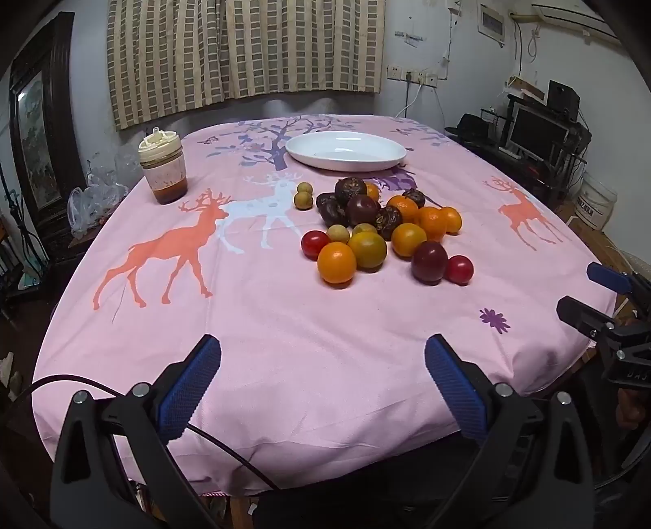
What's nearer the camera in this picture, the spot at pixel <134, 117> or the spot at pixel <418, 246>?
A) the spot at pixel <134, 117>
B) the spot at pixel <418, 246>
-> B)
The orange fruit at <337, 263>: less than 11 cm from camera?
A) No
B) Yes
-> A)
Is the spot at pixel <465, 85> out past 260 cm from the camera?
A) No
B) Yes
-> A)
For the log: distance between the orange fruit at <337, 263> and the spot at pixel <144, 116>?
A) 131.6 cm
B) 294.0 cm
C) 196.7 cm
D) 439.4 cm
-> A)
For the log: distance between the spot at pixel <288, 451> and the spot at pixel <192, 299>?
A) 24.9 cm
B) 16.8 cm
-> B)
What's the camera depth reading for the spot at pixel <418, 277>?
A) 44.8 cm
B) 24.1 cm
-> B)
